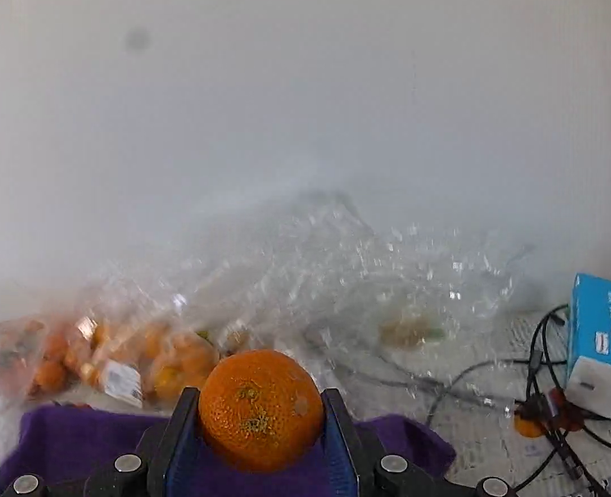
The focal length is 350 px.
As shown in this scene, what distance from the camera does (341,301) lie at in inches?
11.01

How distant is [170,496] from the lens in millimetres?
56

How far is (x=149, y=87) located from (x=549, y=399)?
17.43 inches

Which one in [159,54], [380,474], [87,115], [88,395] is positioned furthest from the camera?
[88,395]

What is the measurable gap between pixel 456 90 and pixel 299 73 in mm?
137

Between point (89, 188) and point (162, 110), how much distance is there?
119mm

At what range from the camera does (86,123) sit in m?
0.283

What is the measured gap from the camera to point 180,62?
0.865 ft

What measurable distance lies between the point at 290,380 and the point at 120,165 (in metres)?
0.299

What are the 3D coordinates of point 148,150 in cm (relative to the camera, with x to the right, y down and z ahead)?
(-14.5, -9.8, 30.0)

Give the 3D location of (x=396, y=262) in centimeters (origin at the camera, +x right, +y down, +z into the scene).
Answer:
(6.9, 0.9, 25.8)

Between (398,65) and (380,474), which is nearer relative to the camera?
(380,474)

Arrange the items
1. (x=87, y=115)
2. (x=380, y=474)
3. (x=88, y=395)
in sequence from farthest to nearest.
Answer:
(x=88, y=395) → (x=87, y=115) → (x=380, y=474)

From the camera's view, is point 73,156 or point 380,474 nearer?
point 380,474

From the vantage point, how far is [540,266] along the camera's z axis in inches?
13.23

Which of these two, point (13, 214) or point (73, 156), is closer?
point (73, 156)

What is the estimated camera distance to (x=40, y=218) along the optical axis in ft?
1.077

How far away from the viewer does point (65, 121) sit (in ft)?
0.917

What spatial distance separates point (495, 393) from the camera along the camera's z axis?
0.805ft

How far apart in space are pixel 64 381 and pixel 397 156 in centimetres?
43.1

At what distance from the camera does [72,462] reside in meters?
0.216

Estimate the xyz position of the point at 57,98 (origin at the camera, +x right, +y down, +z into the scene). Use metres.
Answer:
(-0.242, -0.168, 0.268)

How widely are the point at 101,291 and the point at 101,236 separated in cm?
6.9
